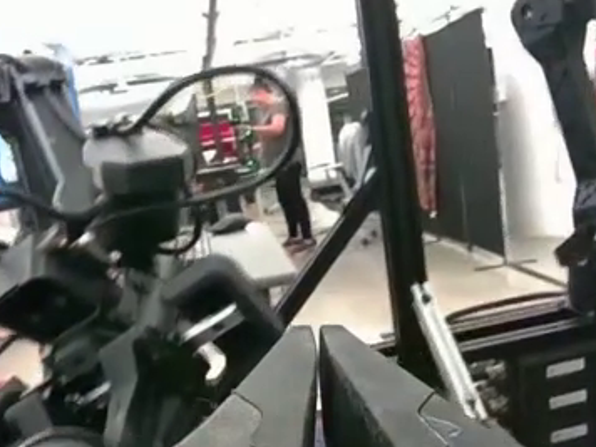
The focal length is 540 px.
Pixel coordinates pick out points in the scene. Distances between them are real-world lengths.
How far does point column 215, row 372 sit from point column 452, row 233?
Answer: Roughly 403.5 centimetres.
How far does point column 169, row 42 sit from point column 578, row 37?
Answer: Roughly 370.8 centimetres.
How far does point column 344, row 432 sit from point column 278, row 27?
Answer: Roughly 452.4 centimetres.
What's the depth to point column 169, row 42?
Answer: Roughly 395.0 centimetres.
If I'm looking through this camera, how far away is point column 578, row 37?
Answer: Roughly 63.7 centimetres.
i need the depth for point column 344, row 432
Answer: Roughly 8.1 centimetres.
